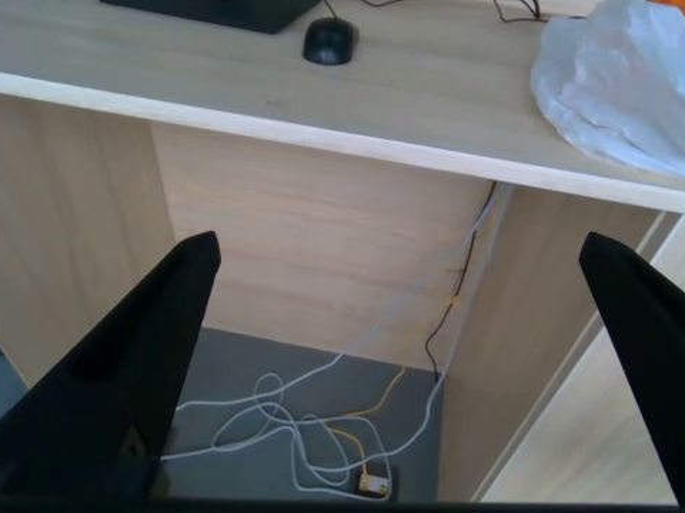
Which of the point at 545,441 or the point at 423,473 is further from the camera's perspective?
the point at 423,473

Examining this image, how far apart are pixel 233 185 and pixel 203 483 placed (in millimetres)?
657

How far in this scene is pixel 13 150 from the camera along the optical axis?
66.4 cm

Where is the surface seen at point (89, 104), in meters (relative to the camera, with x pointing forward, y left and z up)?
(0.401, 0.206, 0.124)

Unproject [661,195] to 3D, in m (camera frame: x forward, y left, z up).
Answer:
(0.347, -0.245, 0.046)

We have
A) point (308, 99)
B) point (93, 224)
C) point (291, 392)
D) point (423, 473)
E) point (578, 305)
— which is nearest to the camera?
point (308, 99)

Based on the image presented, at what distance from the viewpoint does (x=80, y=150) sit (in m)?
0.777

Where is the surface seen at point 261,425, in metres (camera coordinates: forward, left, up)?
(1.145, 0.191, -0.411)

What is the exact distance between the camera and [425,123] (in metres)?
0.395

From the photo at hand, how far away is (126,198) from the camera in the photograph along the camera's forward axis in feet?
2.987

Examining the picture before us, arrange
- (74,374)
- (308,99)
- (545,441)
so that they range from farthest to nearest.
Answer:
(545,441)
(308,99)
(74,374)

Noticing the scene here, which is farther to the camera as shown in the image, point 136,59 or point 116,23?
point 116,23

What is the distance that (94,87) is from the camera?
15.69 inches

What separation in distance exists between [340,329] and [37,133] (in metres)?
0.774

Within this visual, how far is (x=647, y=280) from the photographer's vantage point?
10.6 centimetres

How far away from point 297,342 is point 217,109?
979 millimetres

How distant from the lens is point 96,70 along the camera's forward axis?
424mm

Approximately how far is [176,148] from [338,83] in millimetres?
608

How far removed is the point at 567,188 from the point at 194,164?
785 millimetres

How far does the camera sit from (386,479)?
1071mm

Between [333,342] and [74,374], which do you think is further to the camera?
[333,342]

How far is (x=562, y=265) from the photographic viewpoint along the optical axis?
0.567 m

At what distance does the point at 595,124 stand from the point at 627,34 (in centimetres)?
6.8
